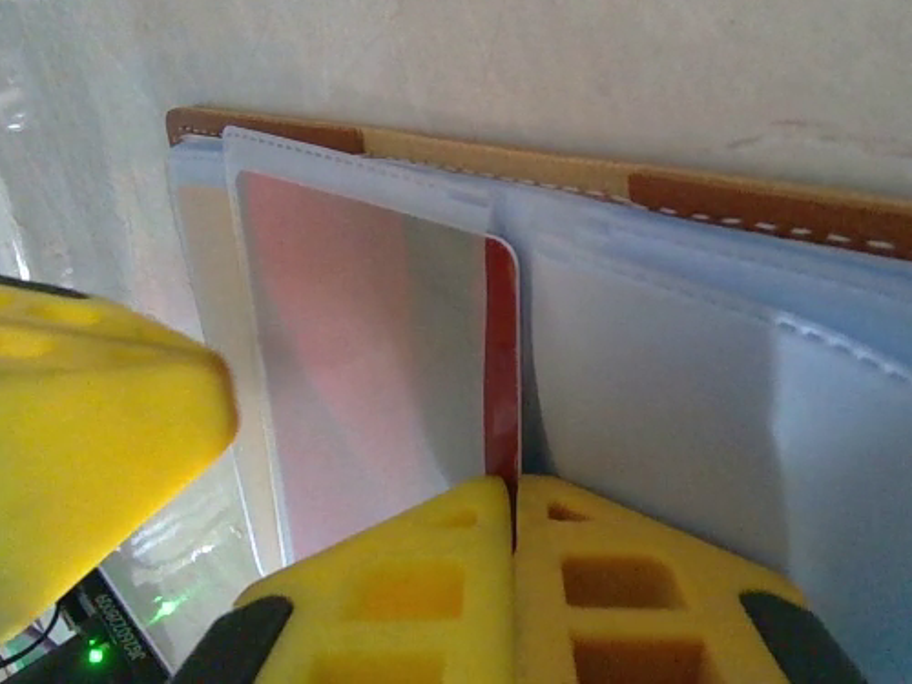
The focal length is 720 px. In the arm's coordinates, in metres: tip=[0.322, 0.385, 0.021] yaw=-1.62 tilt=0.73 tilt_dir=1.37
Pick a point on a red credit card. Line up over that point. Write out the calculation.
Red credit card: pixel (502, 356)
Where the gripper would land: (521, 512)
Error right in the picture ≈ -0.001 m
Error up in the picture ≈ 0.023 m
Picture right, in the arm's axes = (cos(yaw), sin(yaw)) = (cos(-1.62), sin(-1.62)) = (-0.049, -0.999)
Picture up, in the arm's axes = (-sin(yaw), cos(yaw)) = (0.999, -0.049)
Move = error right * picture right + error up * picture up = -0.001 * (-0.049, -0.999) + 0.023 * (0.999, -0.049) = (0.023, 0.000) m
New position = tip + move = (0.322, 0.385) + (0.023, 0.000) = (0.345, 0.385) m
Length of the move = sqrt(0.023^2 + 0.000^2) = 0.023 m
Lined up to begin with (within 0.02 m)? 0.023 >= 0.02, so no
